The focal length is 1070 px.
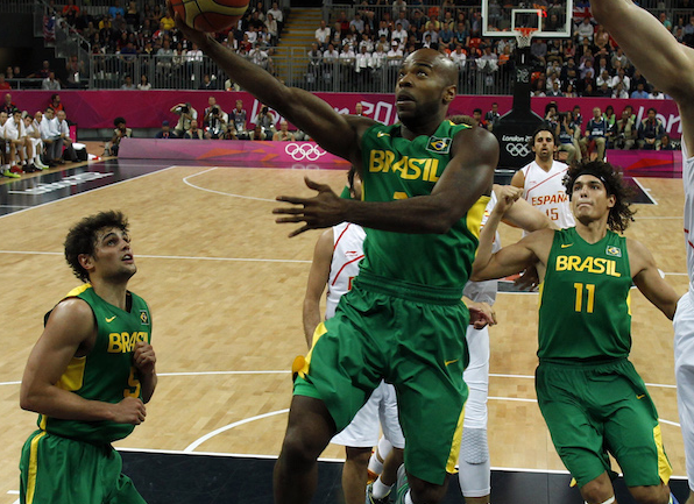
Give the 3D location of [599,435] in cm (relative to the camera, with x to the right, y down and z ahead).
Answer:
(124, 90, 516)

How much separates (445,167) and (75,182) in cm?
1955

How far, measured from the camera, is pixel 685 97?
3192 millimetres

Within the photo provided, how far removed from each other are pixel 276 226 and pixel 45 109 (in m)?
12.6

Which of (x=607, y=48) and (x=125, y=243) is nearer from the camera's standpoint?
(x=125, y=243)

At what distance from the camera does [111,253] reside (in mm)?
4452

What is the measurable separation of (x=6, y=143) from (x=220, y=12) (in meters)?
20.8

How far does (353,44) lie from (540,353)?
25.8 meters

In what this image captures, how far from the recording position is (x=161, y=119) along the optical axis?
2989cm

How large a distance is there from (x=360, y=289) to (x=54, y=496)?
1.41 meters

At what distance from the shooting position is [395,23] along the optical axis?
104ft

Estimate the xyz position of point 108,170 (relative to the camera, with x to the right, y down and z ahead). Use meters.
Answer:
(-5.43, -1.86, 25.08)

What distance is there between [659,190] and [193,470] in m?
17.5

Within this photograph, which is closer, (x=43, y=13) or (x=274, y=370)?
(x=274, y=370)

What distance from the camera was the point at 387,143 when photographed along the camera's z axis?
13.8 ft

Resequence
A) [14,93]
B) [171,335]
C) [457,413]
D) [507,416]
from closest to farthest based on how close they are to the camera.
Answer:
[457,413] → [507,416] → [171,335] → [14,93]

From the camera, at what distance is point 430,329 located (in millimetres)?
4167

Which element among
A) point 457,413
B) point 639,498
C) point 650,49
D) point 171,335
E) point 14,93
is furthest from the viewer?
point 14,93

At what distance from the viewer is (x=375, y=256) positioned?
4256 millimetres

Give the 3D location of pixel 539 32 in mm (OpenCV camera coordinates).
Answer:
(4154, -4748, 22870)

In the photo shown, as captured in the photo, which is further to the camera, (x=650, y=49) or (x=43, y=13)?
(x=43, y=13)

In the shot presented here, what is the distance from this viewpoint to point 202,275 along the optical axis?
43.9ft

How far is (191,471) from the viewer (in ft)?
22.2
